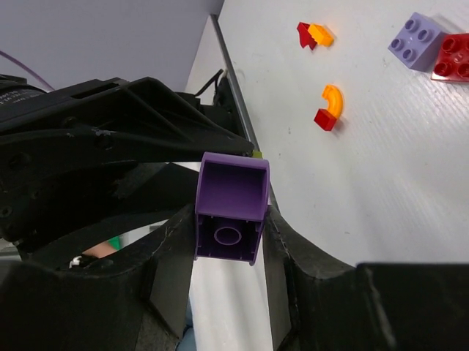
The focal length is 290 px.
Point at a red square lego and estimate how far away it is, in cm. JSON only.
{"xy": [451, 67], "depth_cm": 20.0}
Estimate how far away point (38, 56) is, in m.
0.678
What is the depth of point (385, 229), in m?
0.271
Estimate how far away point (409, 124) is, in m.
0.248
